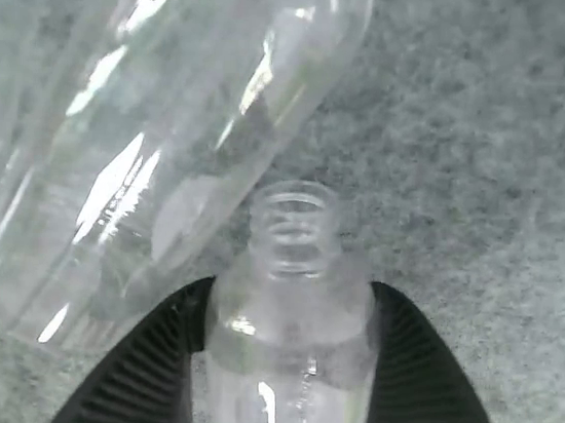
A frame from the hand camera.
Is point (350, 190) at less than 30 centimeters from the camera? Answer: yes
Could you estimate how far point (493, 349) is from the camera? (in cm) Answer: 13.8 centimeters
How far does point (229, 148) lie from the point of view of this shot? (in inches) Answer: 4.2 inches
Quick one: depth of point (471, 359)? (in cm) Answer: 14.0 centimeters
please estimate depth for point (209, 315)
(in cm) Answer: 11.6 centimeters
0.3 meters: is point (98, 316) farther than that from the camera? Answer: no
